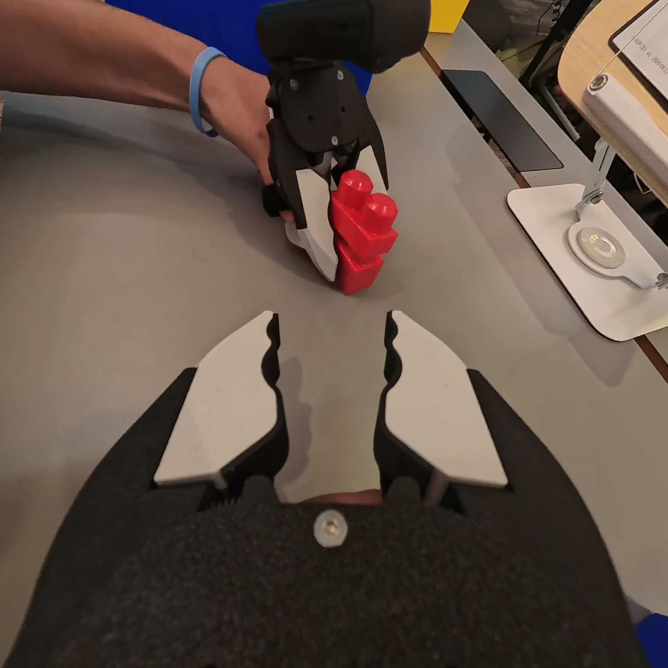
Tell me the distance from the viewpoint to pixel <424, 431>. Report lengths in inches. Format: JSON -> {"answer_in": 2.8}
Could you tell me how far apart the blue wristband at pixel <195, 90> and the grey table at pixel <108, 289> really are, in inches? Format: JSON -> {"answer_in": 6.9}
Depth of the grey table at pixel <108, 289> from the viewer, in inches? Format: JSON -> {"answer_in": 9.1}
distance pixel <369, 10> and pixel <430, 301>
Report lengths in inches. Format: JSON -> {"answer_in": 8.3}
